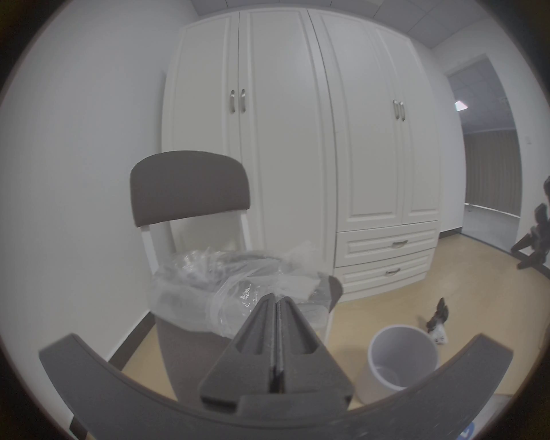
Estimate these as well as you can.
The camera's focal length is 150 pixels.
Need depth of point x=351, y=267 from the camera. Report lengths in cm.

about 70.0 centimeters

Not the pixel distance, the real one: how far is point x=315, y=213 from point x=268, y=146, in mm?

about 344 millimeters

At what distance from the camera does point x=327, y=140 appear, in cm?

about 56.2 centimeters

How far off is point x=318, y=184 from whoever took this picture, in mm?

about 606 millimeters

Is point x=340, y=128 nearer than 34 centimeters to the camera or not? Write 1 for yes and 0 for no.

0

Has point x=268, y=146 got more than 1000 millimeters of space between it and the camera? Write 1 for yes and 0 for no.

0

